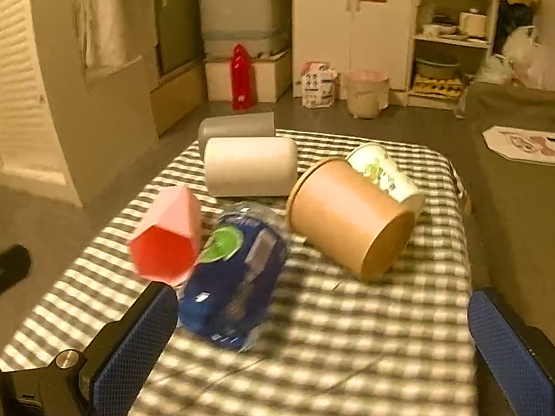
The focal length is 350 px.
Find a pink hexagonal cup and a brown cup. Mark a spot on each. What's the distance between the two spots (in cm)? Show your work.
Pink hexagonal cup: at (166, 243), depth ≈ 27.1 cm
Brown cup: at (335, 207), depth ≈ 28.6 cm
Offset in the image plane ≈ 14.7 cm
Depth offset = 28.6 − 27.1 = 1.5 cm
Distance = √(offset in the image plane² + depth offset²) = √(14.7² + 1.5²) = 14.8 cm
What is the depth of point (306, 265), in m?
0.319
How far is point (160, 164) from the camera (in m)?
1.454
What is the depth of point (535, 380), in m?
0.061
